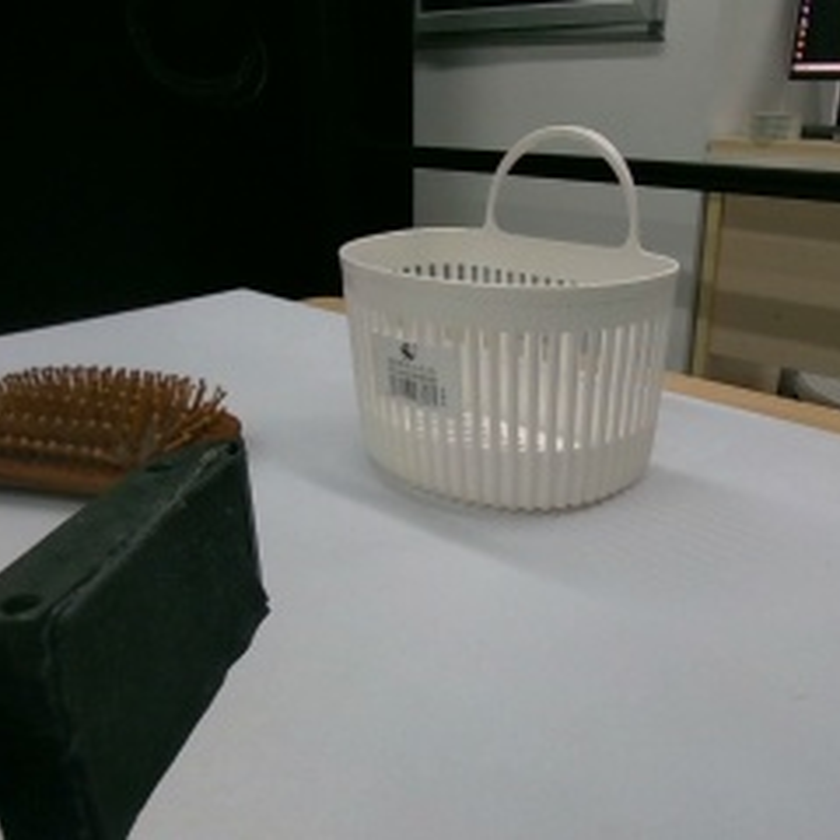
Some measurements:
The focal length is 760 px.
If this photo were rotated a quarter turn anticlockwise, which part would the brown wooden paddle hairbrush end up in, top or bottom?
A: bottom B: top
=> A
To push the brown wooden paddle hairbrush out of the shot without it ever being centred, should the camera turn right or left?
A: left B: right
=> B
